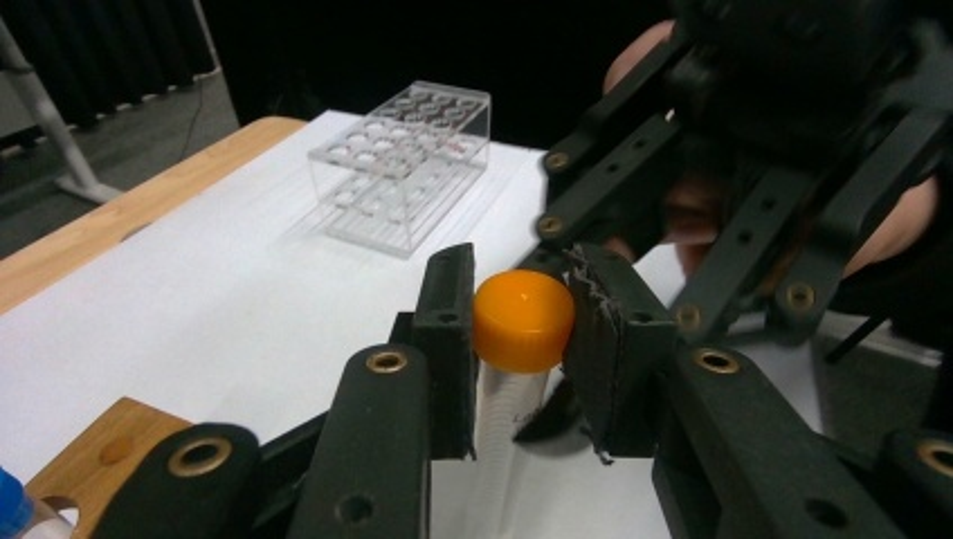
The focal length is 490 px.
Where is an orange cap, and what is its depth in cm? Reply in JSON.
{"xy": [524, 315], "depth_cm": 9.0}
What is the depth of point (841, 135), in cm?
10.5
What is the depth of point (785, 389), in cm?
28.8
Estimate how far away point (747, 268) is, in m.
0.10
